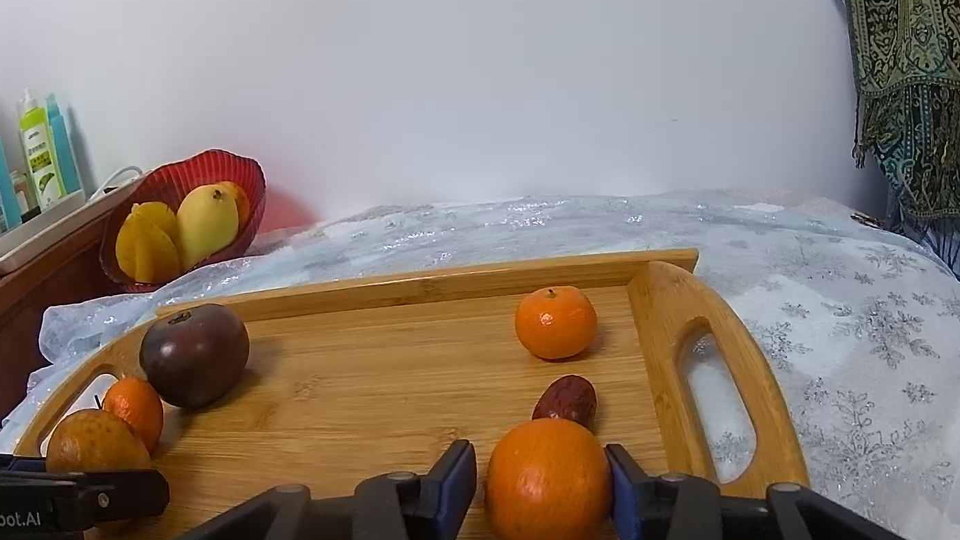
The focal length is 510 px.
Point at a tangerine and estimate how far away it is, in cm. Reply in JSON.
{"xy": [547, 487], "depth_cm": 11.5}
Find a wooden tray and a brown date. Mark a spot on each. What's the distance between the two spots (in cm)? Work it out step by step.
Wooden tray: at (364, 376), depth ≈ 24.0 cm
Brown date: at (570, 398), depth ≈ 18.6 cm
Offset across the image ≈ 9.8 cm
Depth offset = 24.0 − 18.6 = 5.4 cm
Distance = √(offset across the image² + depth offset²) = √(9.8² + 5.4²) = 11.2 cm
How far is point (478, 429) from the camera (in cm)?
20.2
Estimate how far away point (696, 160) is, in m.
0.562
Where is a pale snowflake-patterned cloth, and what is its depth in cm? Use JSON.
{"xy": [940, 425], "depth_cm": 17.7}
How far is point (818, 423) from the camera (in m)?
0.191
